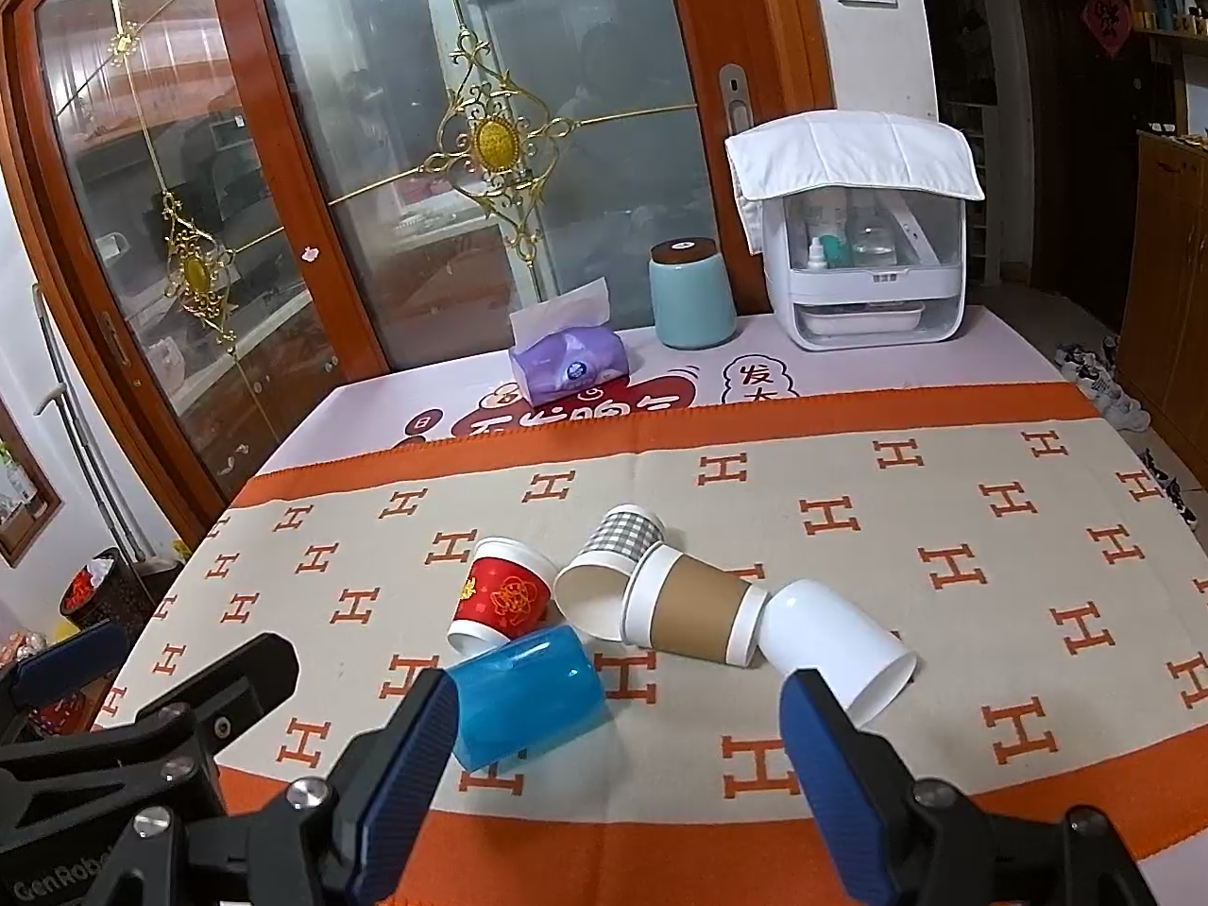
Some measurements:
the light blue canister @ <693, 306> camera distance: 0.69 meters
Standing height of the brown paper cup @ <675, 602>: 0.06 meters
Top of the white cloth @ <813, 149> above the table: 0.28 meters
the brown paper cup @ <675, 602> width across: 0.06 meters
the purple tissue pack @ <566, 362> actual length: 0.14 meters
